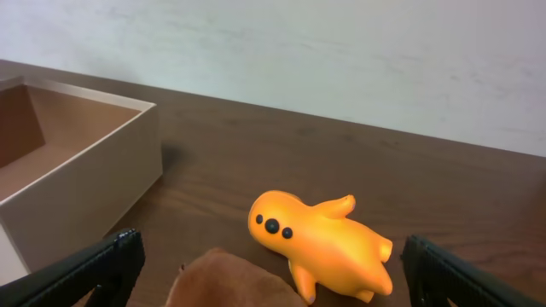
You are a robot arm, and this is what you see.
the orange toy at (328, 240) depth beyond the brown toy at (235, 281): 4.9 cm
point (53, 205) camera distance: 21.5 cm
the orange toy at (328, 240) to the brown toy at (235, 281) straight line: 9.1 cm
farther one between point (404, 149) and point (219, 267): point (404, 149)
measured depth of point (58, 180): 21.2 cm
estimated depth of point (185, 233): 30.5 cm
